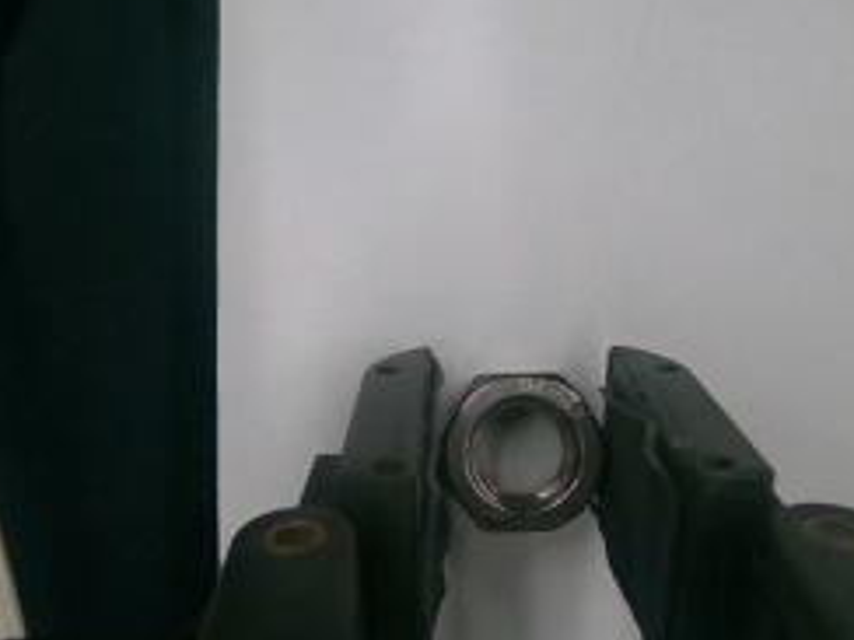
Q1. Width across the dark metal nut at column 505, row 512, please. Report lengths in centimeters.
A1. 2

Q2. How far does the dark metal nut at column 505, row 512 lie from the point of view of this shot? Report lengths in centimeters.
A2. 9

